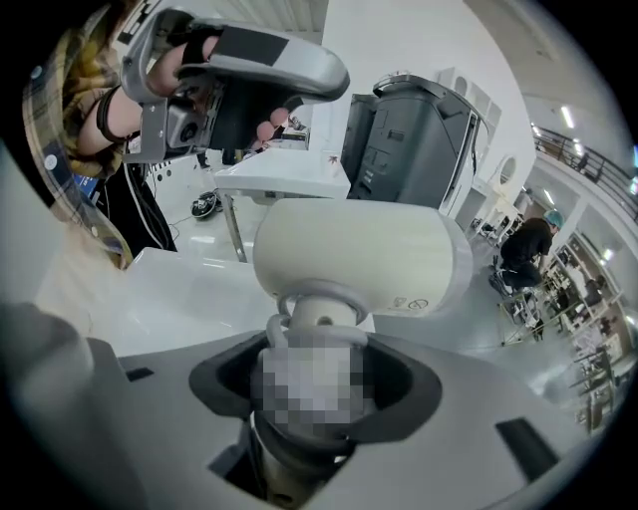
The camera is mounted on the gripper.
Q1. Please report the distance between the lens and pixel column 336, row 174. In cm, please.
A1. 51 centimeters

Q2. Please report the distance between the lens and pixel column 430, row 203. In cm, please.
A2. 70 centimeters

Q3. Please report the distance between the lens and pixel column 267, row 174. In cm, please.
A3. 44 centimeters

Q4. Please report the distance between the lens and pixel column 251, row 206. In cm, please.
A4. 173 centimeters

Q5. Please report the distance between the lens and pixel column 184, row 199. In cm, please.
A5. 171 centimeters

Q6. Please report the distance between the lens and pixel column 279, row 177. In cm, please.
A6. 43 centimeters

